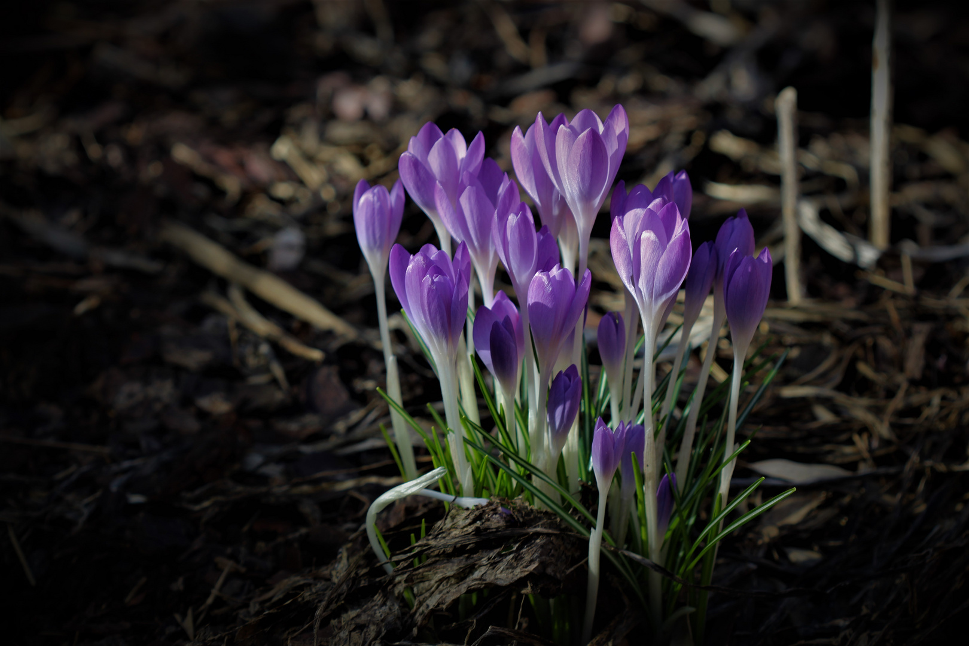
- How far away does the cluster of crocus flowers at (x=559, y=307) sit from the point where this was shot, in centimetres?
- 23.7 centimetres
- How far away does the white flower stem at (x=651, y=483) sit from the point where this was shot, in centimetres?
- 24.5 centimetres
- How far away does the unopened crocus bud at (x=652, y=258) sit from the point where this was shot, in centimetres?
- 22.7 centimetres
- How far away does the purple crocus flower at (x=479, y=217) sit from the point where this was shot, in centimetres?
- 25.2 centimetres
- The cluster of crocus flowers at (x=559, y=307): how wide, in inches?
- 4.7 inches
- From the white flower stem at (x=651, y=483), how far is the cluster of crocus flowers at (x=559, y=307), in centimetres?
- 5.9 centimetres
